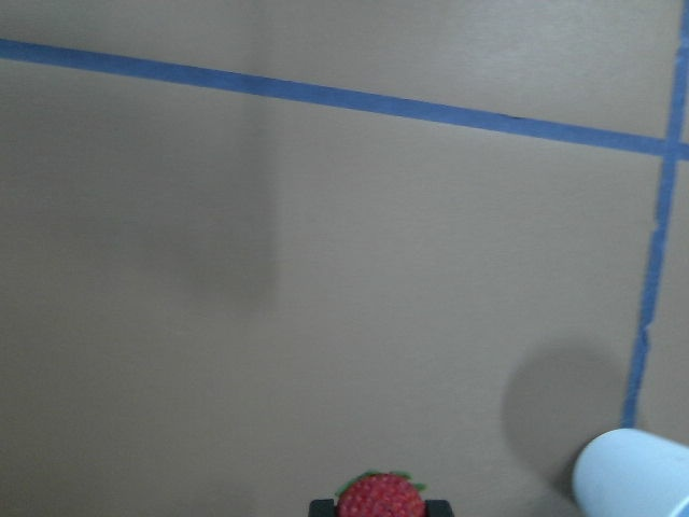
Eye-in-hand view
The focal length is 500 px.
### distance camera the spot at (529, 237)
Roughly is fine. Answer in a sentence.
Seen from the camera, the spot at (529, 237) lies at a depth of 28 cm.

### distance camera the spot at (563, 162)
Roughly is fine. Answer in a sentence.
Seen from the camera, the spot at (563, 162) lies at a depth of 28 cm.

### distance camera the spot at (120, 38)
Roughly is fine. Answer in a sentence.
Seen from the camera, the spot at (120, 38) lies at a depth of 26 cm.

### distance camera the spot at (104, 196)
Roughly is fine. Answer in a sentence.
Seen from the camera, the spot at (104, 196) lies at a depth of 26 cm.

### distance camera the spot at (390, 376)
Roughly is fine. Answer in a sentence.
Seen from the camera, the spot at (390, 376) lies at a depth of 28 cm.

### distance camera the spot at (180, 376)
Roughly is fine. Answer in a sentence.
Seen from the camera, the spot at (180, 376) lies at a depth of 27 cm.

